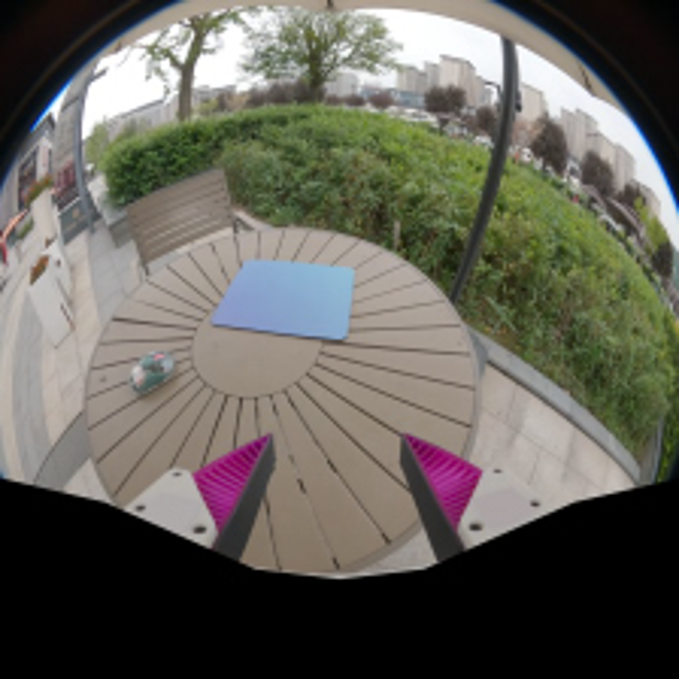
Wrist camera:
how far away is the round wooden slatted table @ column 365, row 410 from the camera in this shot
approximately 378 mm
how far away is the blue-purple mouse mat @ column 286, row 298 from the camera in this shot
approximately 515 mm
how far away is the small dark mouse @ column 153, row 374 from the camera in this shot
approximately 357 mm
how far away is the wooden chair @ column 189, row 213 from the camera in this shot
approximately 916 mm
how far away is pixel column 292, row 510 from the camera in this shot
approximately 280 mm
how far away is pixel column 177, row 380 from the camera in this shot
approximately 382 mm
